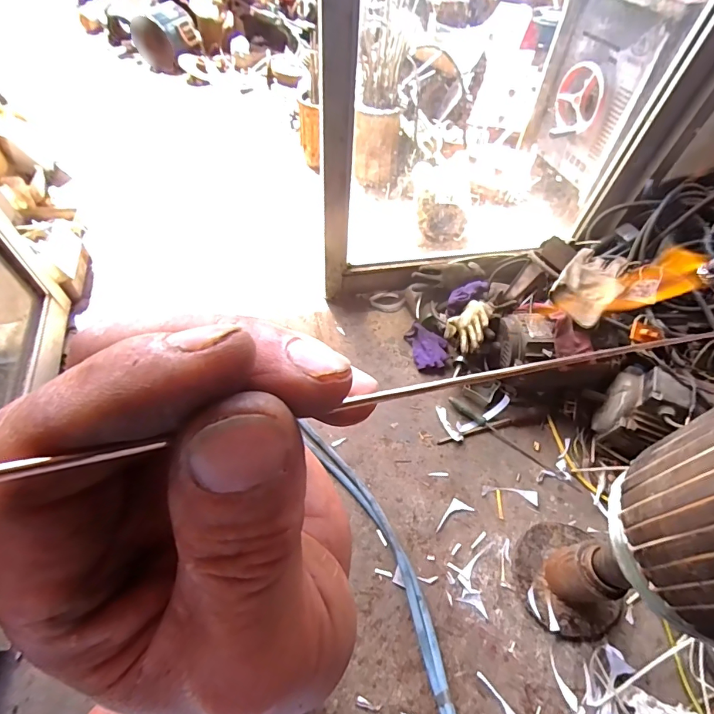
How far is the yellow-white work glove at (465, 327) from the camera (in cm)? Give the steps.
Edge pixels: (447, 339), (486, 302)
True span ≈ 13.5 cm
Span in the image = √((486 − 447)² + (339 − 302)²) = 54 px
Focal length ≈ 410 px
Depth = focal length × true span ÷ span in the image = 410 × 13.5 ÷ 54 = 102.5 cm
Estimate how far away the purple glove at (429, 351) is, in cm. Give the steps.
Edge pixels: (419, 323), (420, 372)
True span ≈ 13.2 cm
Span in the image = √((420 − 419)² + (372 − 323)²) = 49 px
Depth = focal length × true span ÷ span in the image = 410 × 13.2 ÷ 49 = 110.4 cm
